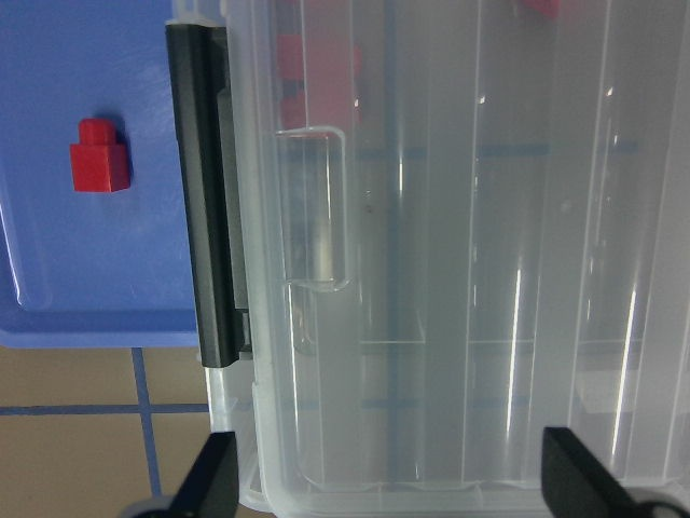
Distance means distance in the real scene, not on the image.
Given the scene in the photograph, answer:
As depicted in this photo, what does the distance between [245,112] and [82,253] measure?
11.23 inches

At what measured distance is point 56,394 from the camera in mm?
492

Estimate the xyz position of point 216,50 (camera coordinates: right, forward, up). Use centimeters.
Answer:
(-6.6, 24.1, 9.9)

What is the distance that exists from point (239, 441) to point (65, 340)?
25.0cm

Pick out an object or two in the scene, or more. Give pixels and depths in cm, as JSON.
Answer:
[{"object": "block", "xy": [100, 157], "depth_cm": 40.1}, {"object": "bar", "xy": [206, 216], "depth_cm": 25.5}]

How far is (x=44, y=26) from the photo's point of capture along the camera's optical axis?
39.2 cm

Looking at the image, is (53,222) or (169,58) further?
(53,222)

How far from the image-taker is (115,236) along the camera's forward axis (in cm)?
44.5

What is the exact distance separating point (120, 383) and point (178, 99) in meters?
0.346

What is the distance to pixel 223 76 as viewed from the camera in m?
0.245

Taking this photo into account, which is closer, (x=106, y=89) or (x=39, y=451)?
(x=106, y=89)

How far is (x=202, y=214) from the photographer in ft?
0.835

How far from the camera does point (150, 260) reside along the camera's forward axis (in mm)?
452

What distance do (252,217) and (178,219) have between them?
20.7cm

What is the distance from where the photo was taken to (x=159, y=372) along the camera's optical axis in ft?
1.589

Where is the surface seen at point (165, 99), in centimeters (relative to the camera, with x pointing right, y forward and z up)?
(-15.3, 41.0, 12.8)

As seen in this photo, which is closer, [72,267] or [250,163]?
[250,163]

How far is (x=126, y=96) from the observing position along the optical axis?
409 mm
